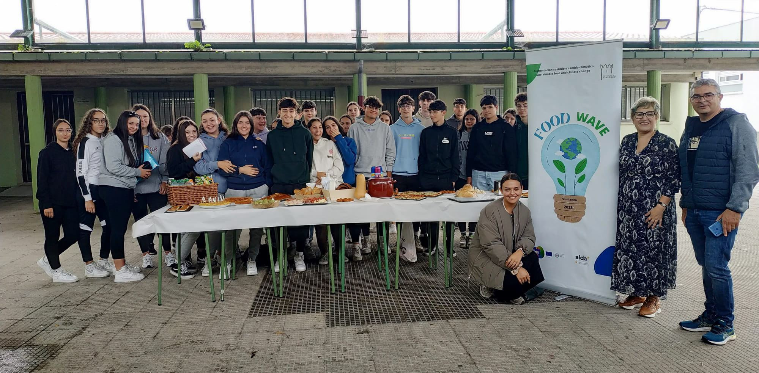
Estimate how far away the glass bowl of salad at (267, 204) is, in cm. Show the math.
Endpoints: (251, 204), (279, 203)
Actual size ~ 22.5 cm
Size in the image = sqrt((279 - 251)**2 + (204 - 203)**2) = 28 px
Focal length ~ 460 px
Depth = focal length * actual size / size in the image = 460 * 22.5 / 28 = 369.6 cm
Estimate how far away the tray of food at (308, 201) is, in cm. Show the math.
Endpoints: (283, 202), (327, 200)
Actual size ~ 36.9 cm
Size in the image = sqrt((327 - 283)**2 + (202 - 200)**2) = 44 px
Depth = focal length * actual size / size in the image = 460 * 36.9 / 44 = 385.8 cm
